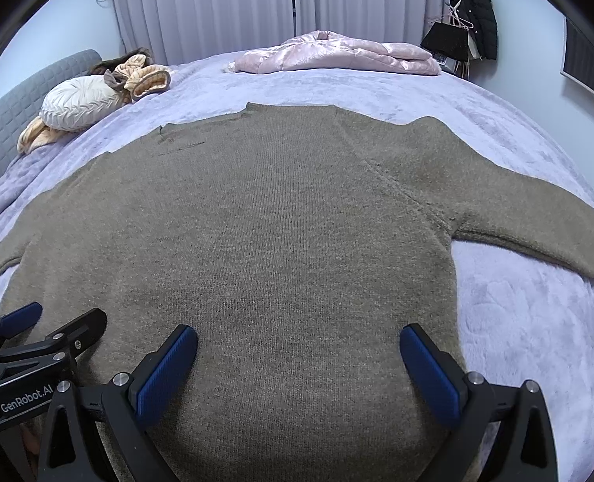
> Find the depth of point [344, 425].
approx. 2.6 inches
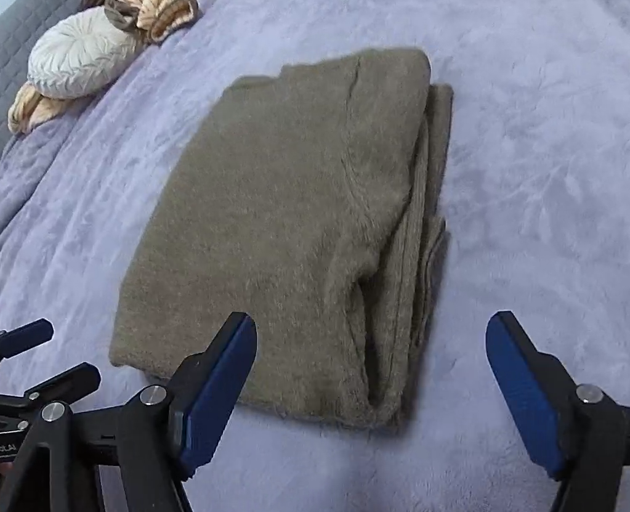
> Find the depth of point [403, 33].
approx. 12.0 inches
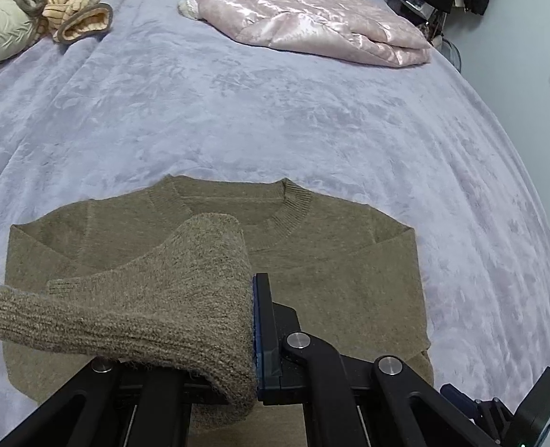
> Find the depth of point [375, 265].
approx. 12.6 inches
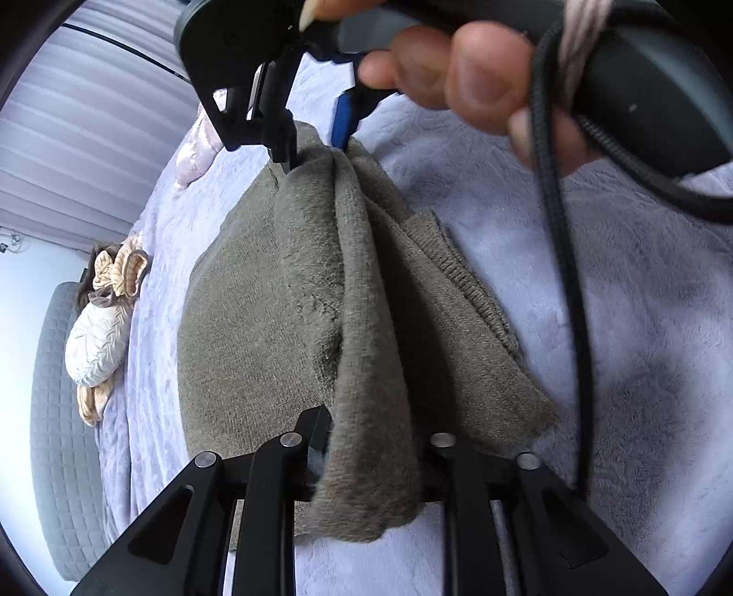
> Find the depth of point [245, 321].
approx. 6.0 inches
